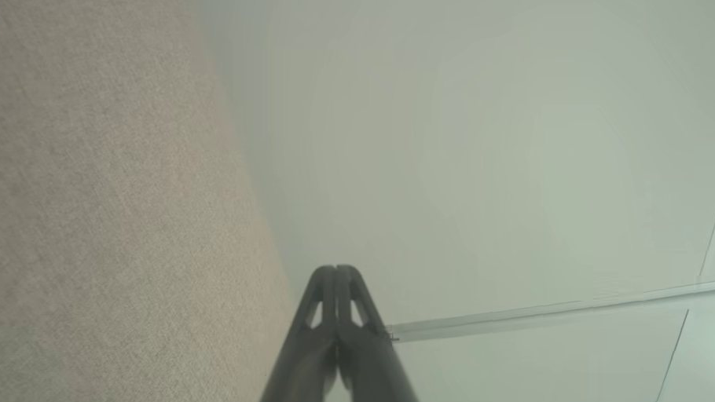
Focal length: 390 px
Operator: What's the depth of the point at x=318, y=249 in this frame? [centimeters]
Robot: 88.1 centimeters
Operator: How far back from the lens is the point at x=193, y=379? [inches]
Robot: 9.4 inches
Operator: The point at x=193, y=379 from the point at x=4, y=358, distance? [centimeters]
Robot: 12.6 centimeters
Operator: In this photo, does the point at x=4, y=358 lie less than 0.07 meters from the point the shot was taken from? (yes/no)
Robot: no
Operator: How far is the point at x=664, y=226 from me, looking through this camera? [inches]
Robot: 34.3 inches
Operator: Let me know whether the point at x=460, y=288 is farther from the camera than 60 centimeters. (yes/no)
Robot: yes
